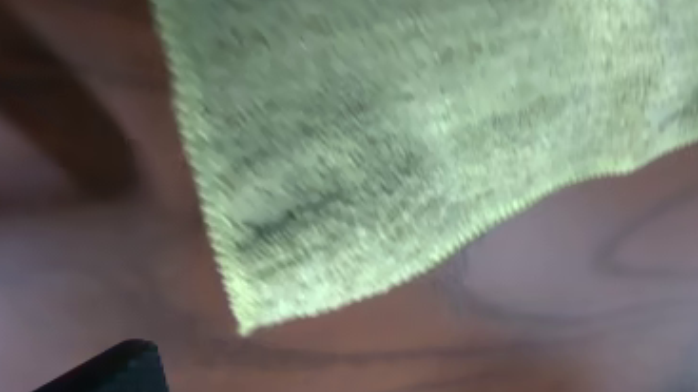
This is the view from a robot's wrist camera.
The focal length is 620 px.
Along the camera's viewing axis, the spot at 638,214 is 24 centimeters out.
Comparing the spot at 622,242 with the spot at 352,174, the nearer to the camera is the spot at 352,174.
The distance between the lens and the spot at 92,225 is 12 centimeters.
